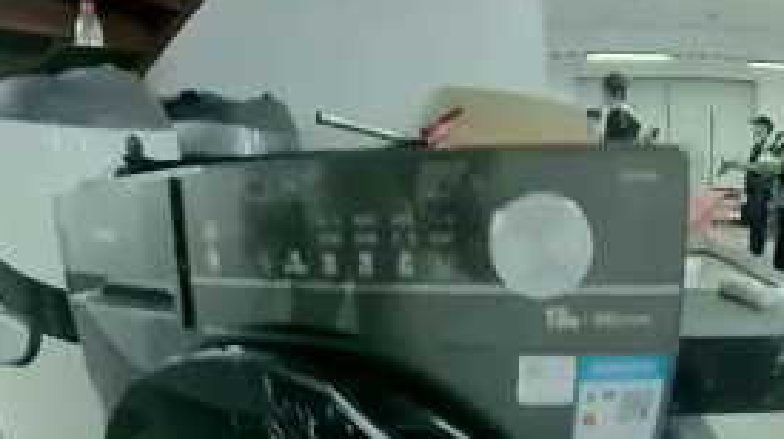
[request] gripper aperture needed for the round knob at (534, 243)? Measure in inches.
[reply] 2.6 inches
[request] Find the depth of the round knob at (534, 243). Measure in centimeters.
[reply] 25.8 centimeters
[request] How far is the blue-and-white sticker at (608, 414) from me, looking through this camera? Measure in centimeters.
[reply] 27.7 centimeters
